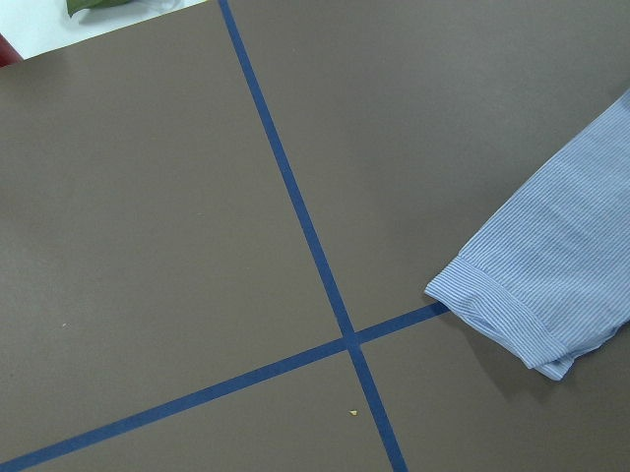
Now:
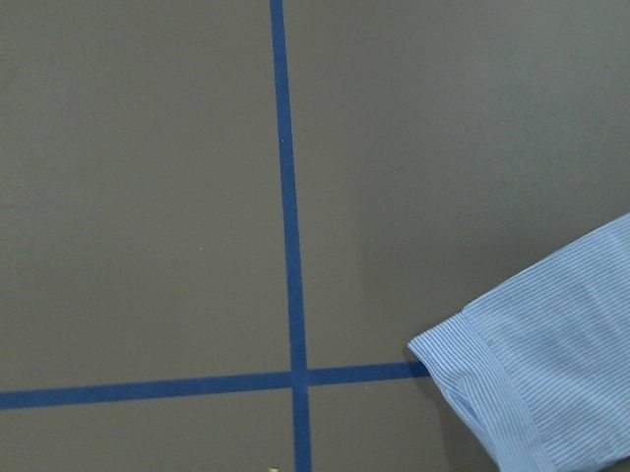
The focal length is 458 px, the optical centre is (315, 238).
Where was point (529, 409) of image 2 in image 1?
[531, 310]
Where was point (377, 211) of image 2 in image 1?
[371, 201]
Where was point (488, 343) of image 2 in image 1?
[485, 271]
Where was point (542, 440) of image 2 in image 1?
[549, 330]
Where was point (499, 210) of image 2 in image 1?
[465, 171]
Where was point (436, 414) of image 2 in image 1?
[463, 336]
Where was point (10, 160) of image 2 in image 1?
[90, 247]
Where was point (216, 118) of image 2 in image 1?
[229, 170]
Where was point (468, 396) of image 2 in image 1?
[481, 314]
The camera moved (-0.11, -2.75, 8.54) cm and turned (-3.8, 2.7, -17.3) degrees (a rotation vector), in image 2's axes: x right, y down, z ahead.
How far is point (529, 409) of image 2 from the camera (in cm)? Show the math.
Match in image 1: (531, 310)
Lens distortion: small
Without the rotation = (531, 310) rotated by (3.8, -2.7, 17.3) degrees = (478, 334)
Shift in y = 334 - 409 = -75 px
Pixels from centre = 334 - 238 = 96 px
Depth = (focal length × move down - pixels from centre × move ahead) / shift = (458 × (-2.75) - 96 × 8.54) / (-75) = (-1259.5 - 819.84) / (-75) = -2079.34 / (-75) = 27.7 cm
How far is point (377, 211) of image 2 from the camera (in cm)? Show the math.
Match in image 1: (371, 201)
Lens distortion: small
Without the rotation = (371, 201) rotated by (3.8, -2.7, 17.3) degrees = (363, 186)
Shift in y = 186 - 211 = -25 px
Pixels from centre = 186 - 238 = -52 px
Depth = (focal length × move down - pixels from centre × move ahead) / shift = (458 × (-2.75) - (-52) × 8.54) / (-25) = (-1259.5 - (-444.08)) / (-25) = -815.42 / (-25) = 32.6 cm
